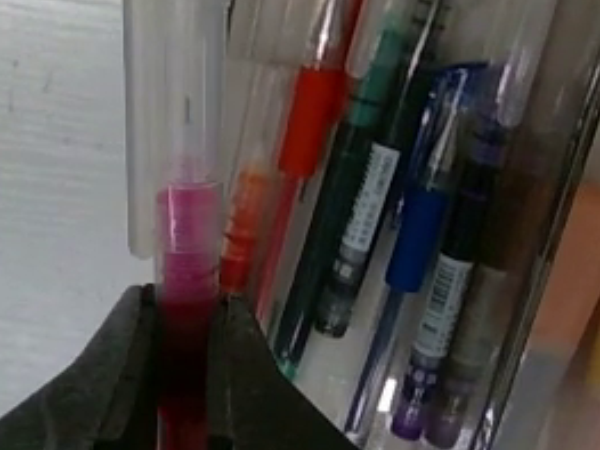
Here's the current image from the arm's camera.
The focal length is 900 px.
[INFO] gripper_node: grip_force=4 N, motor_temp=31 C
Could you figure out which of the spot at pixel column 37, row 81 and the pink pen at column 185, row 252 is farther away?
The spot at pixel column 37, row 81 lies farther out.
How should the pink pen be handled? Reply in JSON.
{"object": "pink pen", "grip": "gentle but firm, around the barrel", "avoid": "squeezing hard or knocking the other pens"}
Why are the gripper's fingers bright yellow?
They aren't; they're black.
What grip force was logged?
The logged grip force was 4 N.
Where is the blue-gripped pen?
It is in a clear container, next to other pens.
